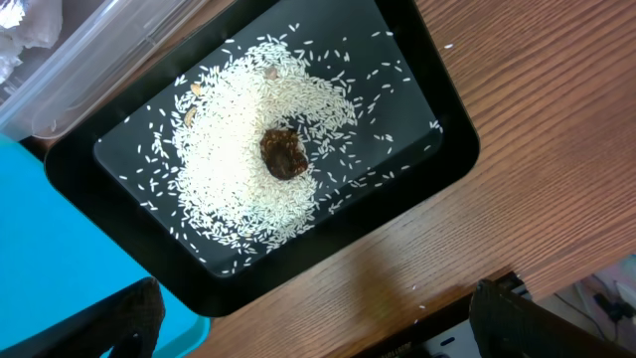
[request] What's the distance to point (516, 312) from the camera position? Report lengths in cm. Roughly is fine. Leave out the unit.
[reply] 7
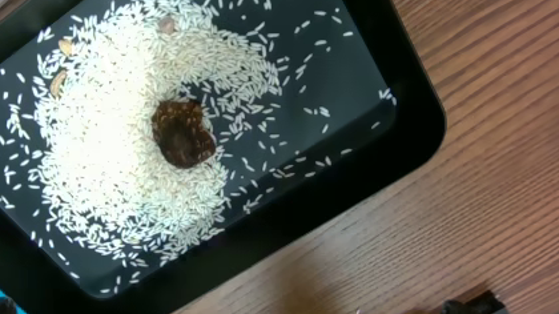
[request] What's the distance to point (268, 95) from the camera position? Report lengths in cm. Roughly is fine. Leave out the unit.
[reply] 27
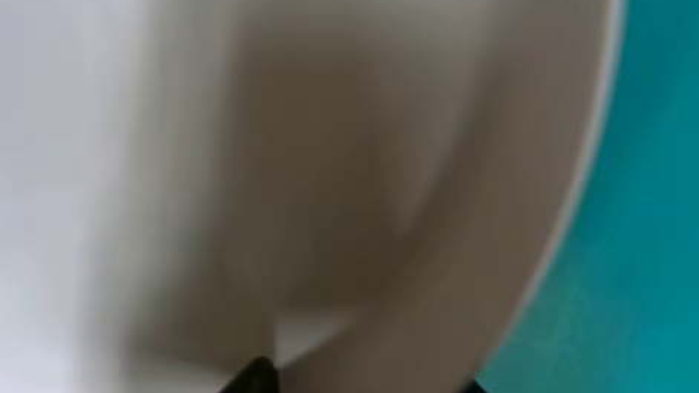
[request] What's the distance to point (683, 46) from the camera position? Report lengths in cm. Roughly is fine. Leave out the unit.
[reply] 8
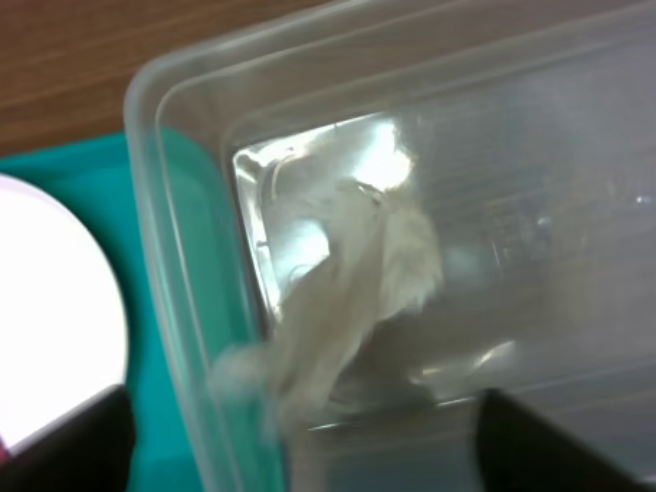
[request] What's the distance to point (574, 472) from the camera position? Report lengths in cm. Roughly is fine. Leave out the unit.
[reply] 6
